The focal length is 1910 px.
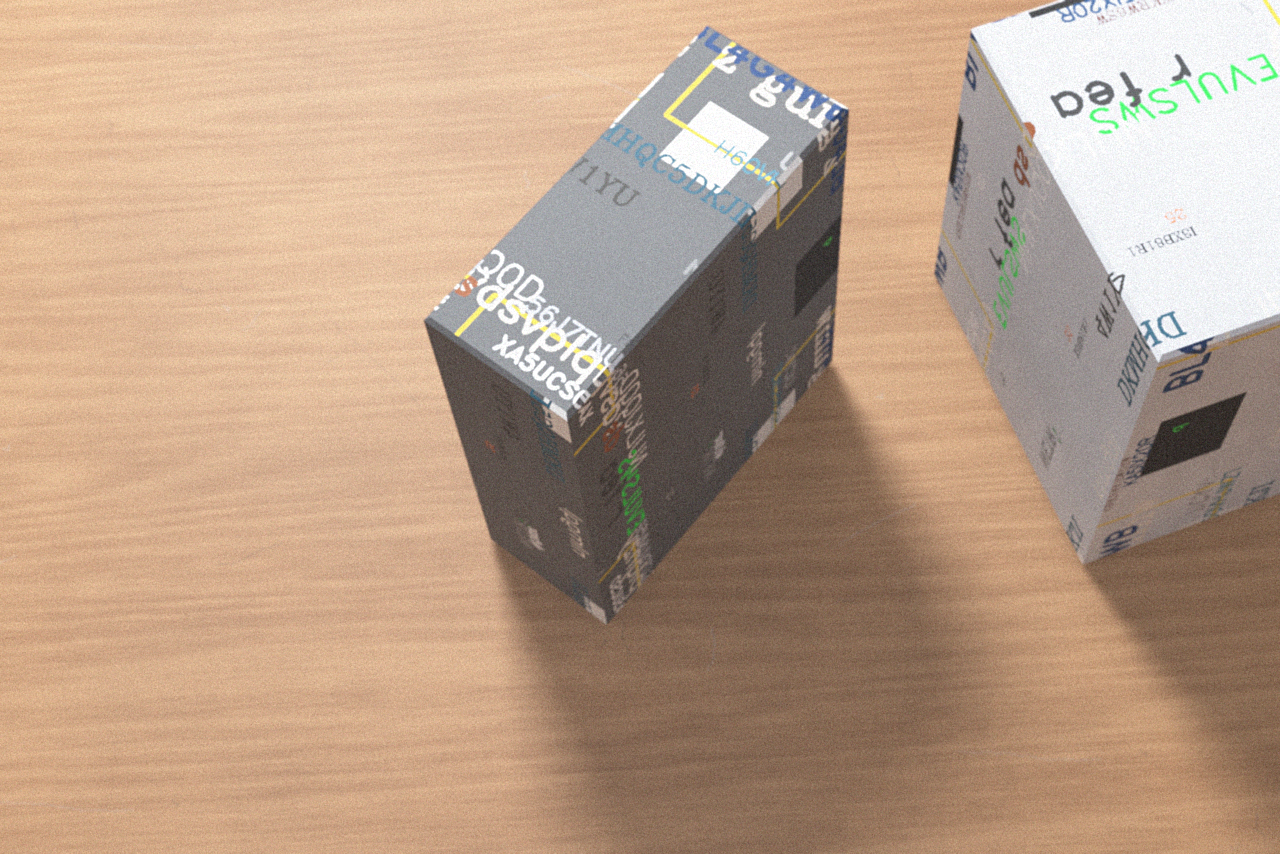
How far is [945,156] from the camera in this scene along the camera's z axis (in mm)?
399

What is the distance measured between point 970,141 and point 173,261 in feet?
0.550

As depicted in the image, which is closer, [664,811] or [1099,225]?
[1099,225]

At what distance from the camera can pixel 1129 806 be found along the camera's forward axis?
1.095ft

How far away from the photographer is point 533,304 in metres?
0.290

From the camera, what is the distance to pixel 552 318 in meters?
0.289

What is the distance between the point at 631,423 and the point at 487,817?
0.270 ft

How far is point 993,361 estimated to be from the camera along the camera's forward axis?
36.6 centimetres

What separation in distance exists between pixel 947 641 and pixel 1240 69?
11.3cm

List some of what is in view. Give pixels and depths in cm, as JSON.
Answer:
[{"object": "box", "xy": [649, 320], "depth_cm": 28.8}]

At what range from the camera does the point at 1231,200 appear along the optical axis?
298mm

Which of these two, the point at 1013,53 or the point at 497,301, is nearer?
the point at 497,301

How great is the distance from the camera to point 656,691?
348 mm

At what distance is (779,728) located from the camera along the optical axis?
1.128 ft

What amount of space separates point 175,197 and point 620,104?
9.7 centimetres

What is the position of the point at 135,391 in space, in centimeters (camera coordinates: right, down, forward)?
(-10.1, -0.7, 38.4)

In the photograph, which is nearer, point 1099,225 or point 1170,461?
point 1099,225

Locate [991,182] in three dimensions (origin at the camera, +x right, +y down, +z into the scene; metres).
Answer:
(0.061, -0.043, 0.333)
